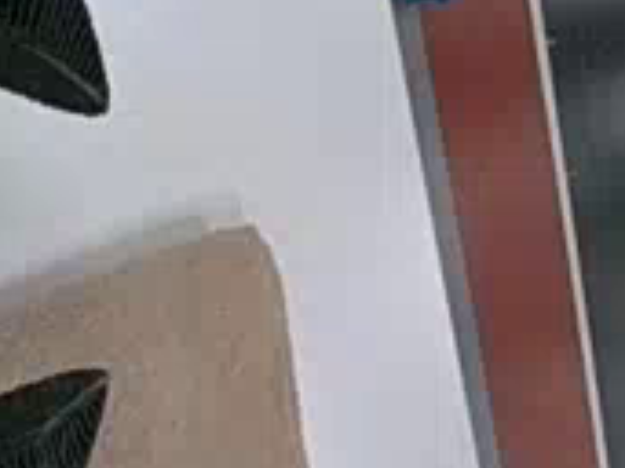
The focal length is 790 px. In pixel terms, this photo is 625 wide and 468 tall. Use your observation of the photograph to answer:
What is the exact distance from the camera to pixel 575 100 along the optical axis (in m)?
3.215

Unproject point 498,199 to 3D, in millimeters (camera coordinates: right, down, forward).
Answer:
(614, -114, 2552)

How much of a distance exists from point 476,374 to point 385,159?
1.976m

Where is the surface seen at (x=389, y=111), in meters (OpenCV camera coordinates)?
(0.048, -0.075, 0.485)

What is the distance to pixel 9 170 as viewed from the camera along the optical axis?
0.956ft

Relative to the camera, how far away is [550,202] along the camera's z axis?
290.3 cm

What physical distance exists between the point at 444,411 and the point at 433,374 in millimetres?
29

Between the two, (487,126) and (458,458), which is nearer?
(458,458)

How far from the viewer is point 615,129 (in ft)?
11.896

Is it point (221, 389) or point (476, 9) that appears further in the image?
point (476, 9)

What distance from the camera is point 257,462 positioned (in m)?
0.356

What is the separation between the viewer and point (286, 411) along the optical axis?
1.218 feet

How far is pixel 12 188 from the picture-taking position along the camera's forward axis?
0.958ft

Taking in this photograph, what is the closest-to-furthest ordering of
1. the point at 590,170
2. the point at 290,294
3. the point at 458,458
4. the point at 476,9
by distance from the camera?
the point at 290,294 → the point at 458,458 → the point at 476,9 → the point at 590,170

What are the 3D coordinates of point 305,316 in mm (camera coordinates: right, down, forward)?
(-3, 43, 416)

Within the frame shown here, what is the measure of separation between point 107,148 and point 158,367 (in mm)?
89

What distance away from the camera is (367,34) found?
0.470 m

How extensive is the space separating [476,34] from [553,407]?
135.9 cm

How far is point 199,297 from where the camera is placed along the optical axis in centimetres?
33.4

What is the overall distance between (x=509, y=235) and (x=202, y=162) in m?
2.351

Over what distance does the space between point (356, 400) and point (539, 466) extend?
2.440 m

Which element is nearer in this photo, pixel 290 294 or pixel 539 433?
pixel 290 294

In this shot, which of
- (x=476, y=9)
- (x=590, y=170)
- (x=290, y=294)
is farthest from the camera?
(x=590, y=170)
